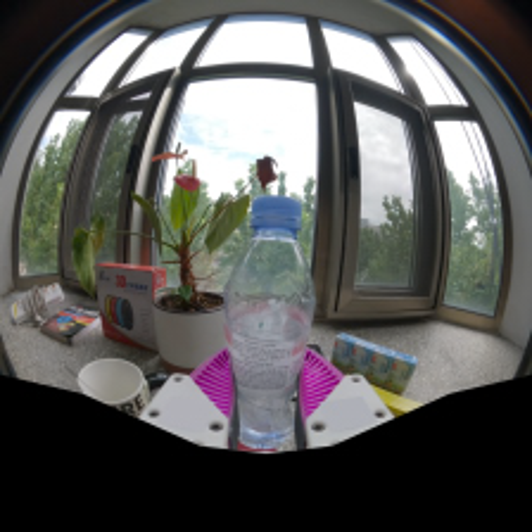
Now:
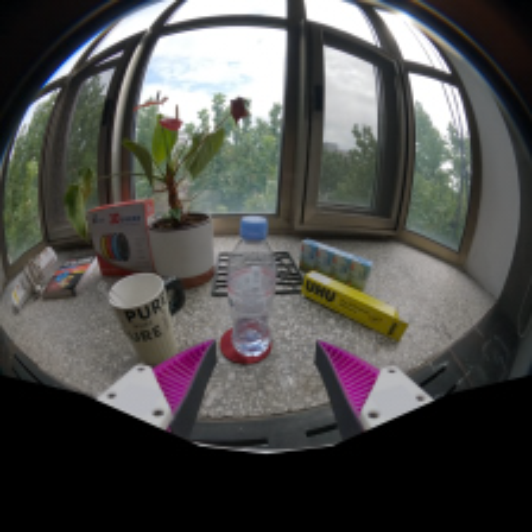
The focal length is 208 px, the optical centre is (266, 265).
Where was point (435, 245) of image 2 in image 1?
[472, 317]
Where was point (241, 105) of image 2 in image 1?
[268, 166]
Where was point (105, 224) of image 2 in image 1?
[111, 284]
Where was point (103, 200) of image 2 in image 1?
[119, 256]
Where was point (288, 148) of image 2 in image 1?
[323, 224]
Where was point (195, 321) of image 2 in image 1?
hidden
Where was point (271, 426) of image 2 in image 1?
out of view
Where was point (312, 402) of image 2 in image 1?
out of view
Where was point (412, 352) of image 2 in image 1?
hidden
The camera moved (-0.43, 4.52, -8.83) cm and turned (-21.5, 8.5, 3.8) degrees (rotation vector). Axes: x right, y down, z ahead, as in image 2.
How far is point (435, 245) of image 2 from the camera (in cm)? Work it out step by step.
Same point in image 1: (472, 317)
Lens distortion: too large to triangulate
Depth ≈ 80.7 cm
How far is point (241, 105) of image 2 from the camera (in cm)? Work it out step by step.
Same point in image 1: (268, 166)
Lens distortion: too large to triangulate
Depth ≈ 36.9 cm
